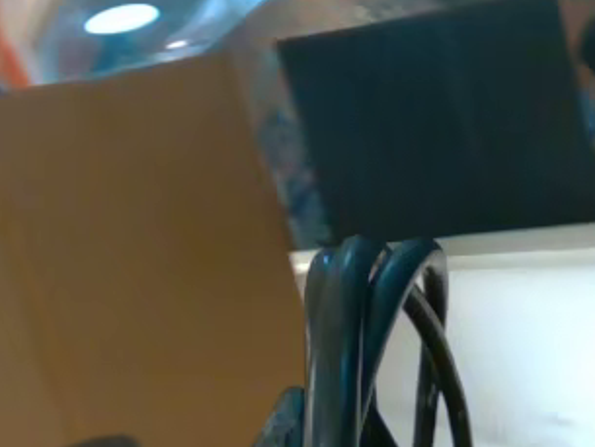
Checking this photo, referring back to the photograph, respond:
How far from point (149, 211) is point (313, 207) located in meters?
0.312

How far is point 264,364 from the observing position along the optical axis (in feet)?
3.593

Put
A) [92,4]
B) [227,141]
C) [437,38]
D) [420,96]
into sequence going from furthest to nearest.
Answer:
[92,4]
[227,141]
[420,96]
[437,38]

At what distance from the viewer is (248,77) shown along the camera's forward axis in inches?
46.48

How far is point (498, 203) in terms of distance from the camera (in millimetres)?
810

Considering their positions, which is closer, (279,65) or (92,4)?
(279,65)

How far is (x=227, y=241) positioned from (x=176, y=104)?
0.239 m

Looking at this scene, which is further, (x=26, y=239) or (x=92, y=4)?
(x=92, y=4)

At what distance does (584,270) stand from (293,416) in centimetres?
62.3

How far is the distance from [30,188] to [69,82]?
17.0cm

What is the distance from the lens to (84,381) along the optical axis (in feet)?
3.095

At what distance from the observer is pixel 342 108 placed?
40.56 inches

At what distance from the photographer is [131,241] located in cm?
98.7

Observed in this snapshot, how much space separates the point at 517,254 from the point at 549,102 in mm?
180

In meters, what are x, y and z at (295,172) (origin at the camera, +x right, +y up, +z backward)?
(-0.001, 0.095, -1.181)

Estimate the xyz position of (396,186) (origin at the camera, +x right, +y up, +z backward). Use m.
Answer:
(0.155, 0.058, -0.969)

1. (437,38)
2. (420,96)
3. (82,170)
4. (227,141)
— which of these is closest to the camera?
(437,38)

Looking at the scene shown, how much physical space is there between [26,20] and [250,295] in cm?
172.1

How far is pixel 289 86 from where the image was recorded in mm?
1138

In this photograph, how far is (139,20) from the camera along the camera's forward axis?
1601 millimetres

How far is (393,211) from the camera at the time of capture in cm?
99.3

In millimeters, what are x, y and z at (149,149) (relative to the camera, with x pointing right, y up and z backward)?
(-232, 118, -1012)

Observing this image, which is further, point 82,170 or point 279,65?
point 279,65
